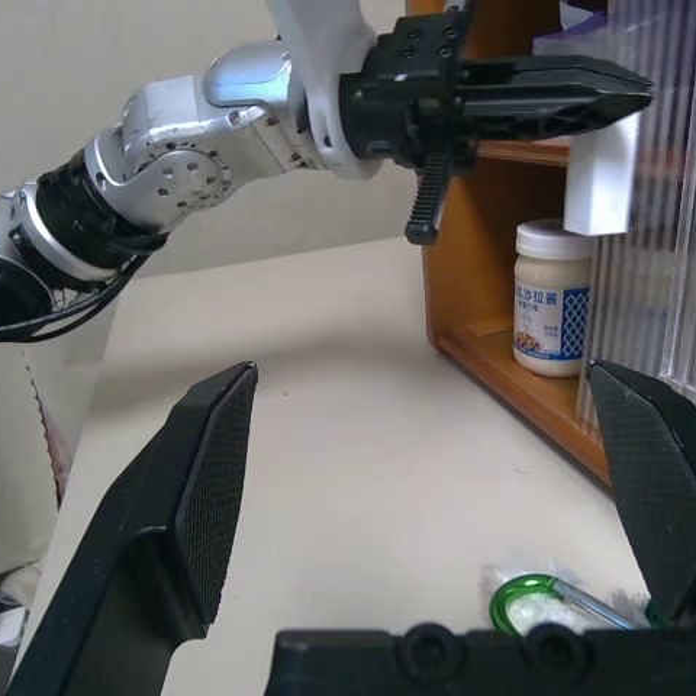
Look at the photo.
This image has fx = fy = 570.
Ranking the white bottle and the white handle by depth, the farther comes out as the white bottle.
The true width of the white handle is 26 millimetres.
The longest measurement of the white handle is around 41 millimetres.
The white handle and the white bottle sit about 123 millimetres from each other.
